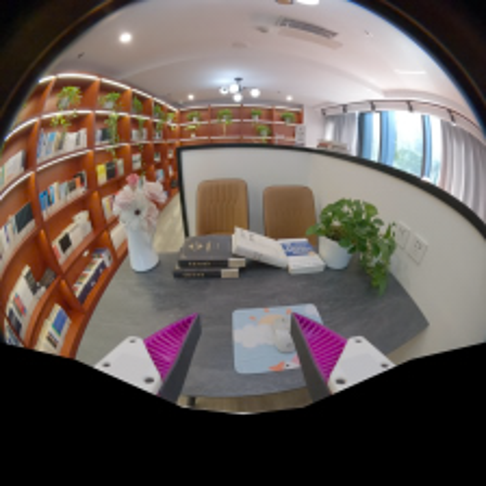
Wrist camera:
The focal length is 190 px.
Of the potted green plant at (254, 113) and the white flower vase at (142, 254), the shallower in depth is the white flower vase.
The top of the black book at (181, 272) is 3.2 centimeters above the work surface.
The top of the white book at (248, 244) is 11.0 centimeters above the work surface.
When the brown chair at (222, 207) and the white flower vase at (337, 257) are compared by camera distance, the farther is the brown chair.
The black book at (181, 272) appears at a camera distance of 64.2 centimeters.
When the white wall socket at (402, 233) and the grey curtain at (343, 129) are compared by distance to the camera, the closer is the white wall socket.
